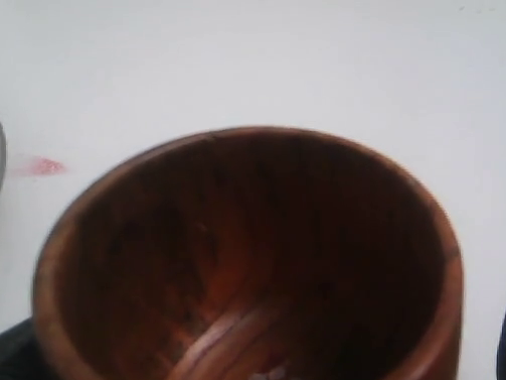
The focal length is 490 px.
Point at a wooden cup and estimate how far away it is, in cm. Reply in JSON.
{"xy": [236, 262], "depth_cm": 12.1}
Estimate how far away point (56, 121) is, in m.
0.252
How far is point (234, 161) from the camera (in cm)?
10.4
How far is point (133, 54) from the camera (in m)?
0.308
